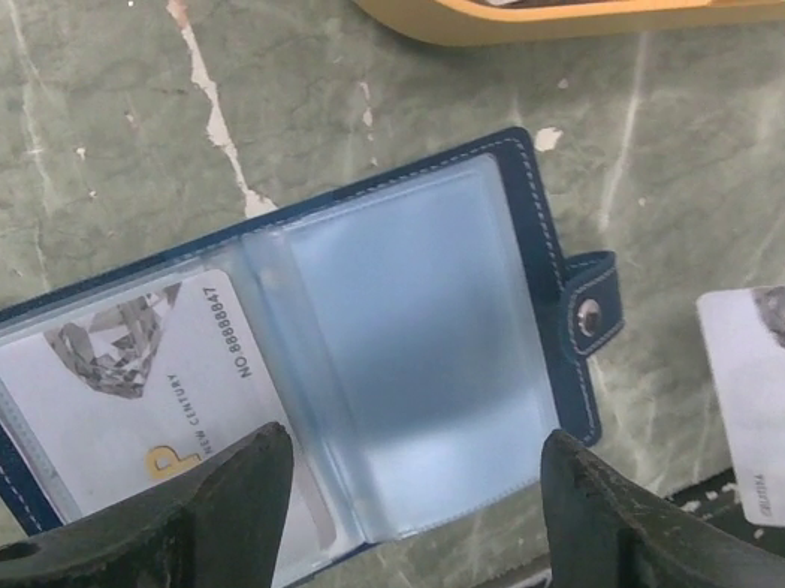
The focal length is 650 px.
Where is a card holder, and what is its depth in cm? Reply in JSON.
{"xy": [404, 305], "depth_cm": 17.0}
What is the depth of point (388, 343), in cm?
17.2
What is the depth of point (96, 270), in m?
0.15
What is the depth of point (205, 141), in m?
0.15
